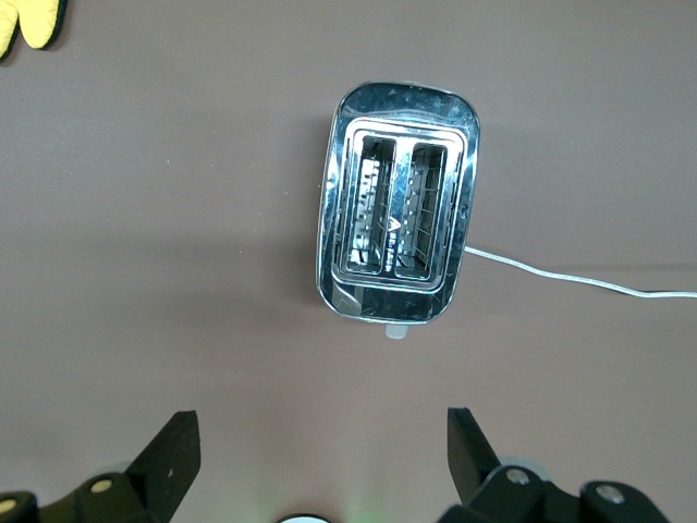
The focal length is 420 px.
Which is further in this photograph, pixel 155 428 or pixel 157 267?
pixel 155 428

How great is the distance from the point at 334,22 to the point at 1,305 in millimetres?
641

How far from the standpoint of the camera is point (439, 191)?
0.441m

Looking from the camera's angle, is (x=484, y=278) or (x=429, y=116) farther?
(x=484, y=278)

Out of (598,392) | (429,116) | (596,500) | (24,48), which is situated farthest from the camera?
(598,392)

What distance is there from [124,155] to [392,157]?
0.399 metres

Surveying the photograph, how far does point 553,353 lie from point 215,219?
55.4 cm

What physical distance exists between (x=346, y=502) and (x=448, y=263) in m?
0.482

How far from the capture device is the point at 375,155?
0.463 metres

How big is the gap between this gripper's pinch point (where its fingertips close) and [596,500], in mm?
96

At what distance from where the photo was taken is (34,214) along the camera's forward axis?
1.983 ft

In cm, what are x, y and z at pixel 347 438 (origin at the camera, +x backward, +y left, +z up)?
(-67.6, 0.5, -28.2)

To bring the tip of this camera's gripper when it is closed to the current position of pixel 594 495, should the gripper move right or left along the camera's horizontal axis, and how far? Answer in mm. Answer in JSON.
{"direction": "right", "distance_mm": 66}

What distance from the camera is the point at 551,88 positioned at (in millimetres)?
586

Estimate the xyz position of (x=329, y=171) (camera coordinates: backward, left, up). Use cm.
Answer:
(-42.9, 2.2, 9.3)

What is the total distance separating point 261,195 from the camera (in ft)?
1.991

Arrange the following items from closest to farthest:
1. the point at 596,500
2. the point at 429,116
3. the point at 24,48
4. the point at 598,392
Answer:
1. the point at 596,500
2. the point at 429,116
3. the point at 24,48
4. the point at 598,392

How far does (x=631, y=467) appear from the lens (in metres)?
0.690

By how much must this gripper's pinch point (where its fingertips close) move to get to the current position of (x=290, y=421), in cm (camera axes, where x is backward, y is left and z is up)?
(-50.6, 8.6, -19.1)

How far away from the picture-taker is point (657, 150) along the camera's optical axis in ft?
1.977

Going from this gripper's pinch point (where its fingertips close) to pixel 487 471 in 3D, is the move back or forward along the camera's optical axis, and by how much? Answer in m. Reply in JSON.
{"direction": "back", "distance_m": 0.051}

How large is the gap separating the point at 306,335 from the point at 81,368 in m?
0.355

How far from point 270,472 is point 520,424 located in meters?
0.412

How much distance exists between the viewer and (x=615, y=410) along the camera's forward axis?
67.2cm

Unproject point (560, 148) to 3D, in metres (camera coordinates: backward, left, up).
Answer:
(-0.601, -0.300, 0.164)

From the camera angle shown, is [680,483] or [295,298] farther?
[680,483]

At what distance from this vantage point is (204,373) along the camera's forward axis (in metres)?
0.654
